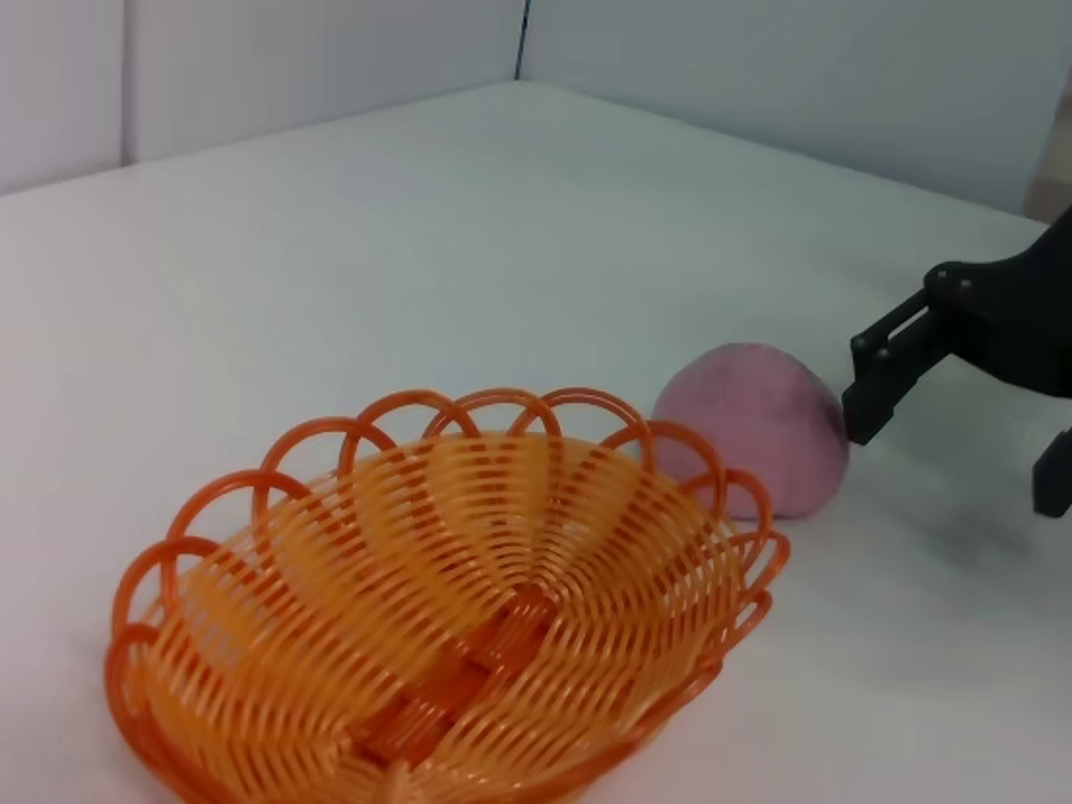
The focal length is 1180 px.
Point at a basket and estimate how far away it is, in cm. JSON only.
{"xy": [472, 615], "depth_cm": 29.6}
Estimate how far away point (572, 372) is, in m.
0.442
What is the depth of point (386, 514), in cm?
30.4
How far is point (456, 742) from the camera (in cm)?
25.9
